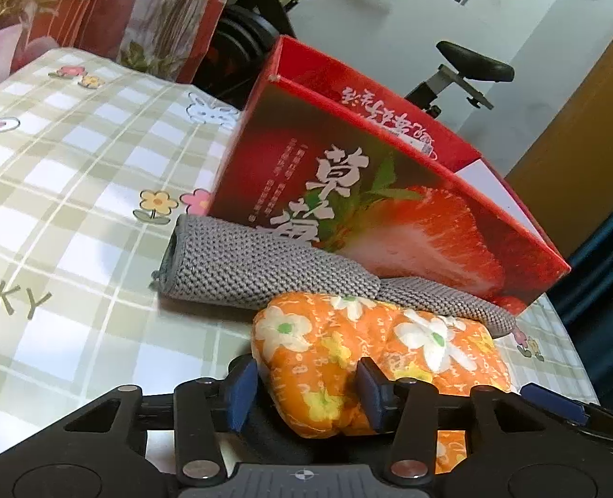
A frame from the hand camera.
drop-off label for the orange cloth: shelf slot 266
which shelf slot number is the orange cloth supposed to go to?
it should go to shelf slot 266.
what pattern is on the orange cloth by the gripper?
white and yellow flowers
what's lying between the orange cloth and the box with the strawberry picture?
a gray knit cloth is lying between them.
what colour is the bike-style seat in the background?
black
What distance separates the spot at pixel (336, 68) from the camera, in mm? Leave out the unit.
366
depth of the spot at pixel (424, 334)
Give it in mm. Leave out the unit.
195
